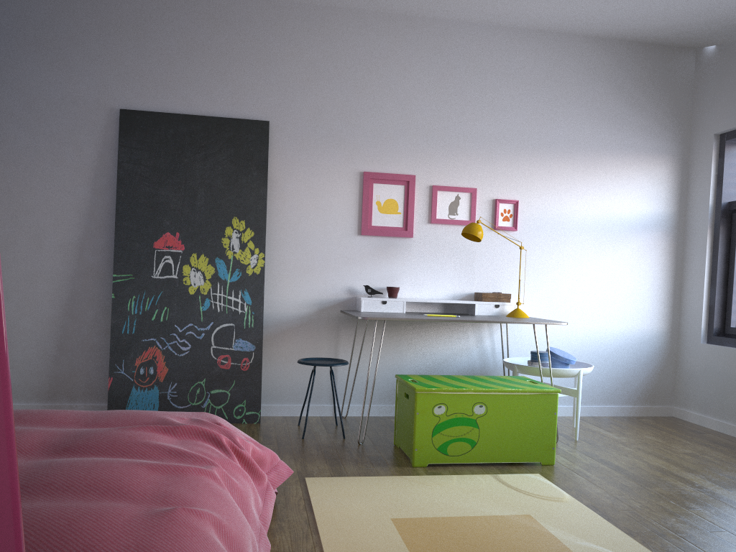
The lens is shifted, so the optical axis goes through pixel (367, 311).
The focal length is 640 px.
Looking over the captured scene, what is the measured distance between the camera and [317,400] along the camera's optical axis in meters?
4.47

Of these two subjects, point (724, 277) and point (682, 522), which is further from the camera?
point (724, 277)

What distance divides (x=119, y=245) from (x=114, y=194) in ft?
1.18

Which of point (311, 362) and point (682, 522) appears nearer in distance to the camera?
point (682, 522)

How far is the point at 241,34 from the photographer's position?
14.0 feet

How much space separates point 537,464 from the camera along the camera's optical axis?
3462mm

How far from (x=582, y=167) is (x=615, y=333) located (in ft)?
4.21

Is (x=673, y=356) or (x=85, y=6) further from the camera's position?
(x=673, y=356)

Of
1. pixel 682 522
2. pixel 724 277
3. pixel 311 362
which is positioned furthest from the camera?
pixel 724 277

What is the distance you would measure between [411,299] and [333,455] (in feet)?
4.30

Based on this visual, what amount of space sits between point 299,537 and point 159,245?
243 centimetres

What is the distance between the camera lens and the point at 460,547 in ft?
7.59

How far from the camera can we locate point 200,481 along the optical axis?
5.45ft

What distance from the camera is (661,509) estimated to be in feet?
9.27

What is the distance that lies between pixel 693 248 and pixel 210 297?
11.7 ft

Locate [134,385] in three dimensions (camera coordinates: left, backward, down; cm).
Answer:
(149, -405, 48)

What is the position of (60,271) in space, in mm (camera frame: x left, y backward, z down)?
(2000, -4132, -258)

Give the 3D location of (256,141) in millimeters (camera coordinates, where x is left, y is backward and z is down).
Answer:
(748, -4262, -1132)

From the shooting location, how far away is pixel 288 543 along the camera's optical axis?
90.9 inches

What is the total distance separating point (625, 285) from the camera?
15.9ft

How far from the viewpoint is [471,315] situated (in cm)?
433

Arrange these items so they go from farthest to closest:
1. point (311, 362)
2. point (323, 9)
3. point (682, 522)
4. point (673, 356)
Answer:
point (673, 356) → point (323, 9) → point (311, 362) → point (682, 522)

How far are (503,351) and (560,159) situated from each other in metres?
1.48
